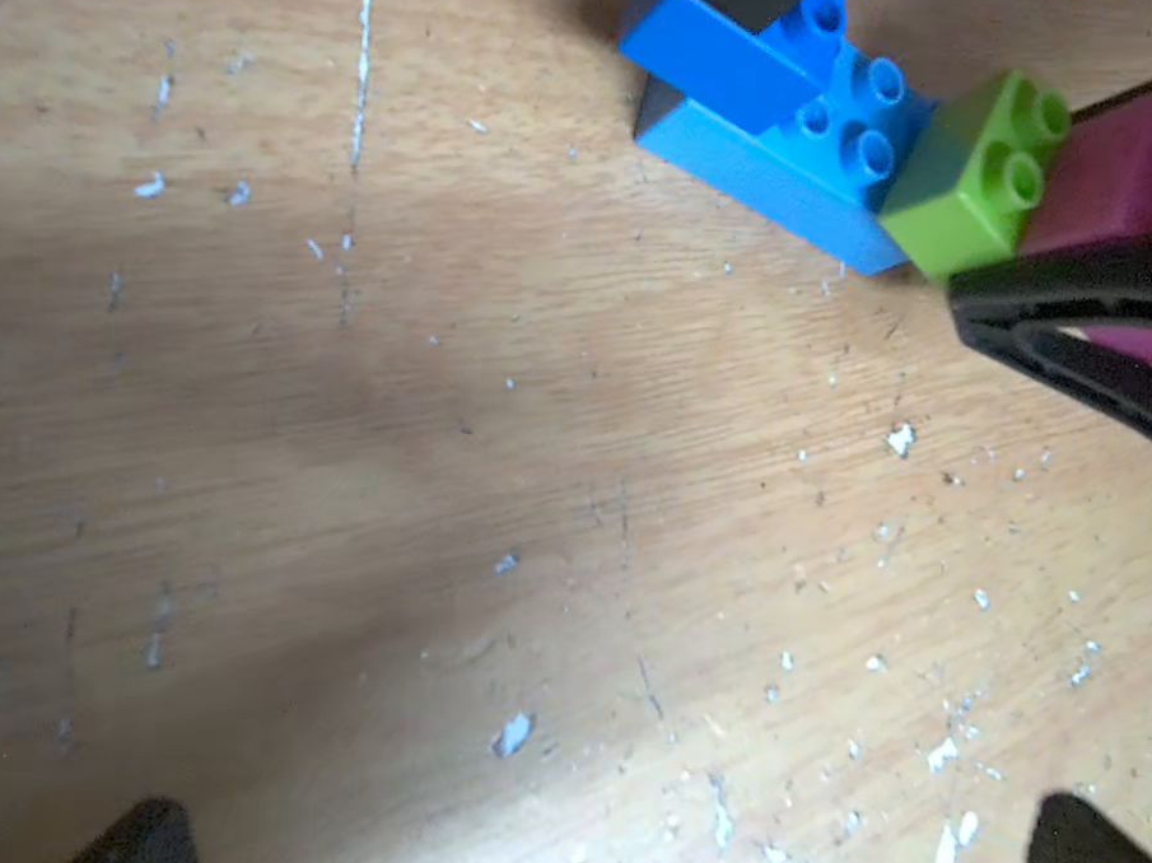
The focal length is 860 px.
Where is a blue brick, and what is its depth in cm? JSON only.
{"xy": [745, 74], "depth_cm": 14.4}
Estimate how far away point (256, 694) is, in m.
0.12
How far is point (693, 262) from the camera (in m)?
0.17
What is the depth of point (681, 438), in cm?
16.3
